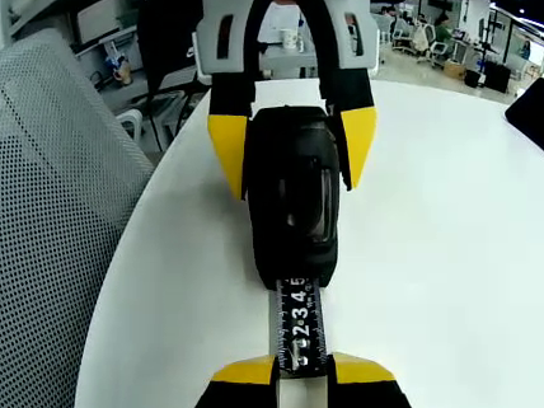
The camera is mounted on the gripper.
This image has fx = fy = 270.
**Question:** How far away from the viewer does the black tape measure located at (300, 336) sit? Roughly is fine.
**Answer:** From where the picture was taken, the black tape measure located at (300, 336) is about 5 inches away.

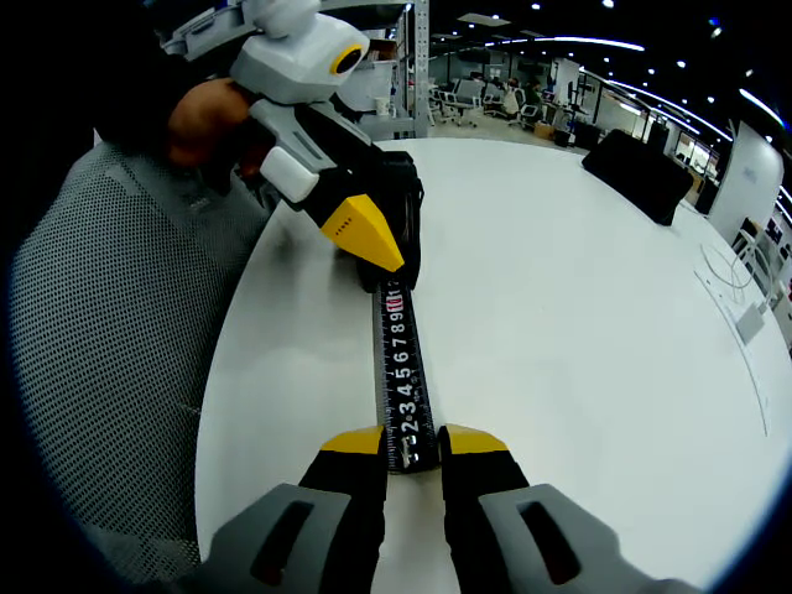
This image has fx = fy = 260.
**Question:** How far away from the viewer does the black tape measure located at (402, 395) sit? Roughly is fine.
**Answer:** From where the picture was taken, the black tape measure located at (402, 395) is about 5 inches away.

